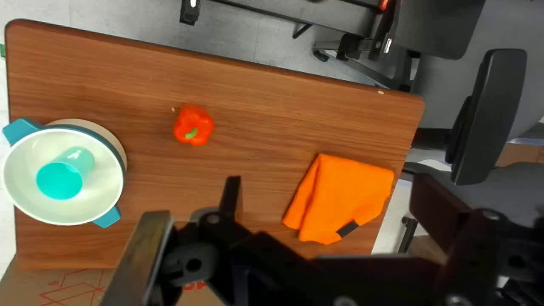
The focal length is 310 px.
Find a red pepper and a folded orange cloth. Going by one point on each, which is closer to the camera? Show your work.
Red pepper: at (193, 126), depth: about 37.7 cm
Folded orange cloth: at (348, 191), depth: about 51.1 cm
Comparison: 37.7 < 51.1
Closer to the camera: red pepper
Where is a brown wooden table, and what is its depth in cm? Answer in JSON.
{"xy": [255, 111], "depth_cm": 44.8}
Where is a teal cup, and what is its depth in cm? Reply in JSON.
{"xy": [64, 174], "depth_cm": 35.0}
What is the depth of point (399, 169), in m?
0.539
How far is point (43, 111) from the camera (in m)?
0.383
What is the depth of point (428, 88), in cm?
71.0
